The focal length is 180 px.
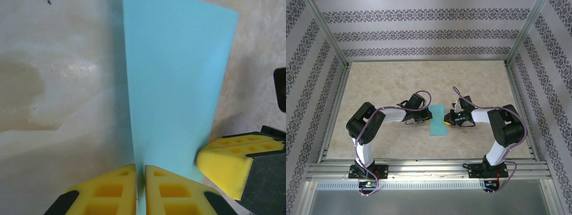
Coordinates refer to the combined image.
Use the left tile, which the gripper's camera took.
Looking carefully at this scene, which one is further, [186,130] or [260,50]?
[260,50]

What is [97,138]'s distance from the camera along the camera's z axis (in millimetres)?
82

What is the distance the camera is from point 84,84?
72 mm

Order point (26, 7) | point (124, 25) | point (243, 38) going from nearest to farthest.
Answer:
point (26, 7) → point (124, 25) → point (243, 38)

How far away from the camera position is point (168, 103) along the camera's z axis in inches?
4.25

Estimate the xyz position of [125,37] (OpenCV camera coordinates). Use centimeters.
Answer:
(-0.7, -3.2, 7.8)

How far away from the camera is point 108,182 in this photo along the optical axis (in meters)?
0.072

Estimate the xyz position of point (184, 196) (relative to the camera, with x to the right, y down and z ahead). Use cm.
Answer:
(1.8, 3.5, 6.9)

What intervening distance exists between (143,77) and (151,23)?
2.6 centimetres

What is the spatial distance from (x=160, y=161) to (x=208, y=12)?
0.330 ft

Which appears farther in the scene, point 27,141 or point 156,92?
point 156,92

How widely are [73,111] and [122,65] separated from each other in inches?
1.18

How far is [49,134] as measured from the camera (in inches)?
2.66

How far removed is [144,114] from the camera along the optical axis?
0.097 metres

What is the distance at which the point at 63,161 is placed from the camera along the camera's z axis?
0.074 m

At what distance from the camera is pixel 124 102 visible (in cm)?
8.7

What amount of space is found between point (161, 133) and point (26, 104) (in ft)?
0.243
